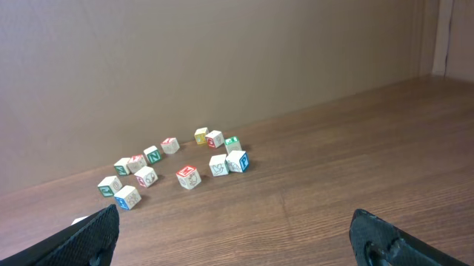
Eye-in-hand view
Looking from the bottom of the picture upward, is the airplane cube located at x=127, y=196 seen later than the white-and-green cube located at x=232, y=142?
No

A tool is carried from the airplane cube located at x=127, y=196 straight over to the white-and-green cube located at x=232, y=142. Does it head left or right in the picture?
Right

In standard image coordinates, where y grows downward, which of the white-and-green cube located at x=232, y=142 or the green-lettered cube located at x=109, y=187 has the larger y value?
The green-lettered cube

Which way does the white-and-green cube located at x=232, y=142 slide in the picture if it's pulled away from the airplane cube located at x=127, y=196, left or right?
Right

